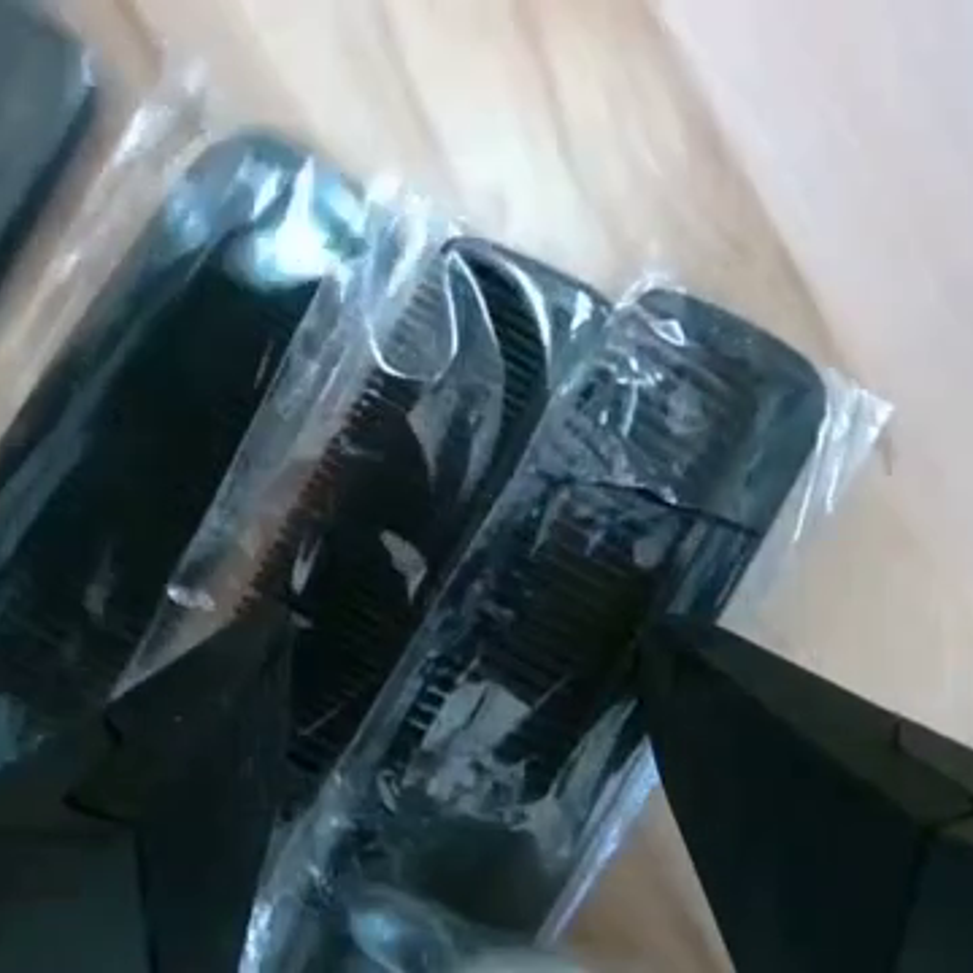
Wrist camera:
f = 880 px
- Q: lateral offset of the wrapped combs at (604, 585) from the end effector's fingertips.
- Looks like 1.5 centimetres right.
